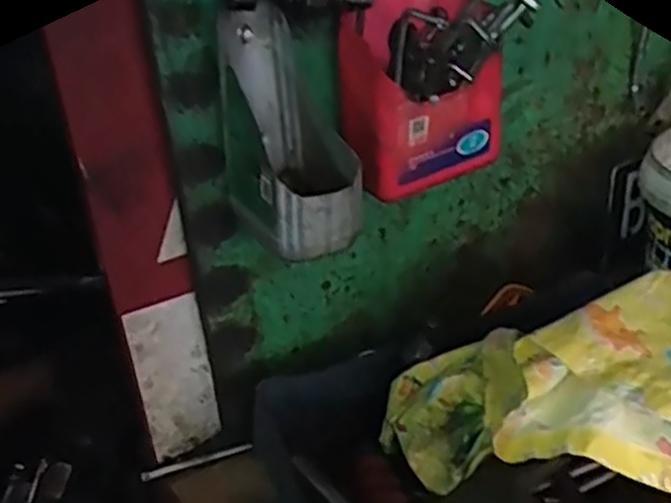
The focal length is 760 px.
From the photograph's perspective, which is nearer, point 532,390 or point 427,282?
point 532,390

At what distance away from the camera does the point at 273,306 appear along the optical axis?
0.58 m

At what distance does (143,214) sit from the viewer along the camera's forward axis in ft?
1.71

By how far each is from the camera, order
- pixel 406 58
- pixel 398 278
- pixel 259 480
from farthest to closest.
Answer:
1. pixel 398 278
2. pixel 259 480
3. pixel 406 58

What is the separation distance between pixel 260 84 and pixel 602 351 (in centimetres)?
27.6

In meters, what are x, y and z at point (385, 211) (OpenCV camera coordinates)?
(0.040, -0.032, 0.608)

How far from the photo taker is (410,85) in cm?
49.0

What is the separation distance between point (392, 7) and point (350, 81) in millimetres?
57

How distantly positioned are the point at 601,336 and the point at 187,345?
302 mm

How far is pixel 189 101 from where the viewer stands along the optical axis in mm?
488

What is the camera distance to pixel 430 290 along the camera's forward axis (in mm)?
668

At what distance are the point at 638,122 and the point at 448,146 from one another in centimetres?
29.4

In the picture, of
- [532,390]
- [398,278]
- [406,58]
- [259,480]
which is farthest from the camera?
[398,278]

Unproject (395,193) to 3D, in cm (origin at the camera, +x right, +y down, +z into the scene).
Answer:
(4.2, -4.1, 53.7)

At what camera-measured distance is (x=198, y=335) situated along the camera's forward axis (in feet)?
1.90

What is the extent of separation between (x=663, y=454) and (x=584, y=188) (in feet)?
1.21

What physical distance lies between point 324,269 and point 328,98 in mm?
140

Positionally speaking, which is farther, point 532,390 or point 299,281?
point 299,281

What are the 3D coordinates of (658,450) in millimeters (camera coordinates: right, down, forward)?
(178, 109, 416)

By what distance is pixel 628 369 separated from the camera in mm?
432

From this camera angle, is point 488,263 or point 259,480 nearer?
point 259,480

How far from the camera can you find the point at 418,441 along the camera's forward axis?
0.51 metres

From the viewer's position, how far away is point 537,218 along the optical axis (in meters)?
0.71
